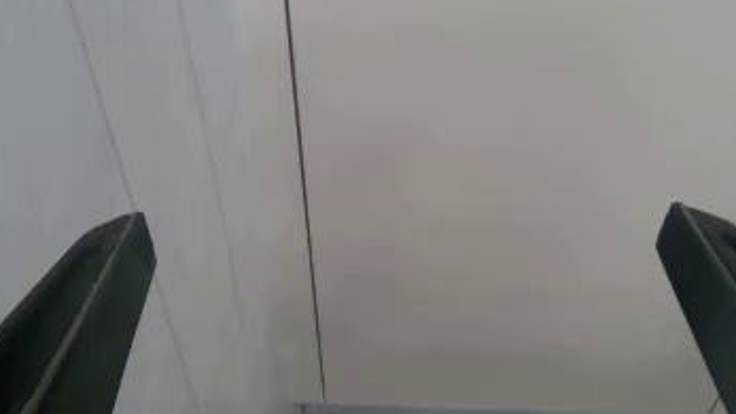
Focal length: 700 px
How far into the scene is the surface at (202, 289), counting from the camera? About 35.6 centimetres.
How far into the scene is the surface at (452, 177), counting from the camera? About 51.2 centimetres.
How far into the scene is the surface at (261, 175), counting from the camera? About 49.0 centimetres.
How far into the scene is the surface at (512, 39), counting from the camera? About 44.0 centimetres.
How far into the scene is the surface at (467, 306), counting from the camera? About 60.4 centimetres.
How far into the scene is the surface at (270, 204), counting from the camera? About 52.4 centimetres.
